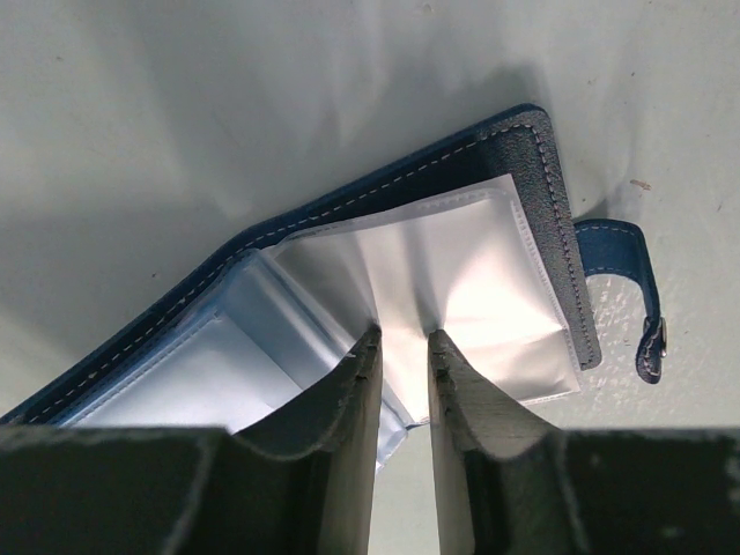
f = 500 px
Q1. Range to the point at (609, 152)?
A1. approximately 11.9 cm

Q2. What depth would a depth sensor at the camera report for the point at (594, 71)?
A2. approximately 10.5 cm

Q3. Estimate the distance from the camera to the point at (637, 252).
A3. approximately 14.0 cm

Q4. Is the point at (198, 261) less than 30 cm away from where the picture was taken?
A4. yes

